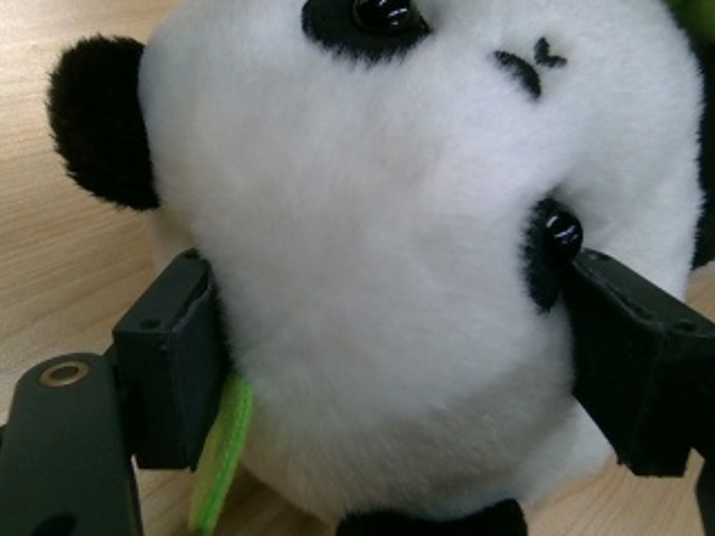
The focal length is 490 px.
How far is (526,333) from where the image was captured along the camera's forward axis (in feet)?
0.259

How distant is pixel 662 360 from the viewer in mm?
64

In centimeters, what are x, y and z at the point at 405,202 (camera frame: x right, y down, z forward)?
(0.7, -1.0, 7.3)

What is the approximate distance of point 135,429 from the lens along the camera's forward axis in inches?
2.62

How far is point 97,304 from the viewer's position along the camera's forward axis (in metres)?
0.131

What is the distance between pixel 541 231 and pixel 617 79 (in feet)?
0.103

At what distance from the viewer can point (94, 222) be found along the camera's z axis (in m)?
0.144

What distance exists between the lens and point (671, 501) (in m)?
0.170

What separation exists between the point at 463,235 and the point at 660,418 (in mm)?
36

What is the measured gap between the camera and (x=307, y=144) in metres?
0.080

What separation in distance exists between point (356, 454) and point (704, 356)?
0.053m

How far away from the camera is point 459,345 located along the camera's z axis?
2.98 inches

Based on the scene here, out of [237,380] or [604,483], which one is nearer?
[237,380]

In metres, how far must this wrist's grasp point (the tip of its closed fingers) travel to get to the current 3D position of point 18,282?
0.098

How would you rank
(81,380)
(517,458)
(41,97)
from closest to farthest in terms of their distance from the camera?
(81,380)
(517,458)
(41,97)

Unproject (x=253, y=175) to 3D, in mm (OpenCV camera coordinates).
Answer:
(-18, -16, 84)

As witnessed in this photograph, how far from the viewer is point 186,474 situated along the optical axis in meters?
0.119

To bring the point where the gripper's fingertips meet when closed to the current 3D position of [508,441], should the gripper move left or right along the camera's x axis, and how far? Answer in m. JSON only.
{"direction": "right", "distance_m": 0.020}

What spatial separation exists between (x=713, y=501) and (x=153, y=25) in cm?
23.1

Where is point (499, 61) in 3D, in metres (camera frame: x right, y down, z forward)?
(0.023, -0.033, 0.079)

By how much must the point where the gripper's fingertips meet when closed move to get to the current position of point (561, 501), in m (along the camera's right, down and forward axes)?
(0.058, 0.071, 0.042)

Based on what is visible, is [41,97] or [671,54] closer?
[671,54]

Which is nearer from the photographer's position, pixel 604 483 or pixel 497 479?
pixel 497 479

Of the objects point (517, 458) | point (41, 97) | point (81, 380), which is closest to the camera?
point (81, 380)

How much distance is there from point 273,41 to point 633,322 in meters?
0.071

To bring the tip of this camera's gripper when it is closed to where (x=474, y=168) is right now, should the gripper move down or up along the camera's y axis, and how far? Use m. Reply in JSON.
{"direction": "up", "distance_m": 0.018}

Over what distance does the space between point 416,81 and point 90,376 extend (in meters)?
0.066
